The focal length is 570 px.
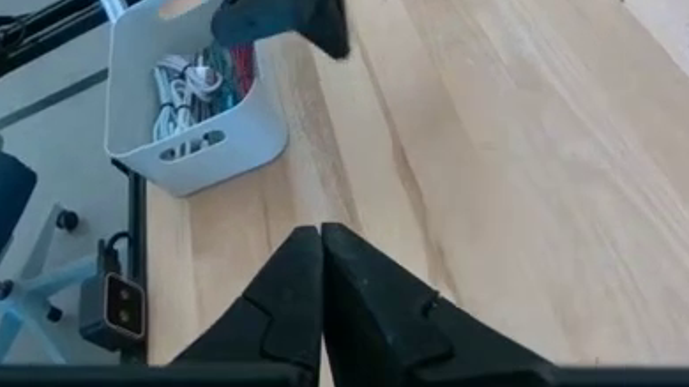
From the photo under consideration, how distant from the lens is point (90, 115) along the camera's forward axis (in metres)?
1.97

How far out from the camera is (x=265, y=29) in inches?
11.87

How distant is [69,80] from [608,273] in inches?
87.76

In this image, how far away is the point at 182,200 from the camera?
494mm

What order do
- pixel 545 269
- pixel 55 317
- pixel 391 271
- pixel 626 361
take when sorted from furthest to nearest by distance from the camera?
pixel 55 317, pixel 545 269, pixel 626 361, pixel 391 271

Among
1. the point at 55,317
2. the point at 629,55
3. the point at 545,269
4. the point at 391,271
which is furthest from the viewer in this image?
the point at 55,317

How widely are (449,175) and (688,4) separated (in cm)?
20.6

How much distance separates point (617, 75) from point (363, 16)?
221 mm

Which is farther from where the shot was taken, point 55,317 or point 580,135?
point 55,317

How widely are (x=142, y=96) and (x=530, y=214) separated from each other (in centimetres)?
34.8

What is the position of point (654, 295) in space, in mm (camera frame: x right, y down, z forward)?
(168, 55, 345)

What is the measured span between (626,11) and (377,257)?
429 millimetres

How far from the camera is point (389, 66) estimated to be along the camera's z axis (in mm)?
491

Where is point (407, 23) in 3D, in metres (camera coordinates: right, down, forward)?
(0.054, -0.151, 0.508)

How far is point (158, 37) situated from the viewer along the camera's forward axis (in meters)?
0.54

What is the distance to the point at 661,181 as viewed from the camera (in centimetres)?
37.5

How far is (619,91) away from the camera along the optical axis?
0.41 meters

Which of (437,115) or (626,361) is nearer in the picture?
(626,361)

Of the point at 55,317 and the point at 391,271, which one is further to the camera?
the point at 55,317

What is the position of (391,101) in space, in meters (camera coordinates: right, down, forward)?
(0.036, -0.076, 0.472)

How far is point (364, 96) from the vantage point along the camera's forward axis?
0.48m

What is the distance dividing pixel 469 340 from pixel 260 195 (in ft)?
1.35

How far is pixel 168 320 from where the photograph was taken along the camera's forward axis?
43.9cm
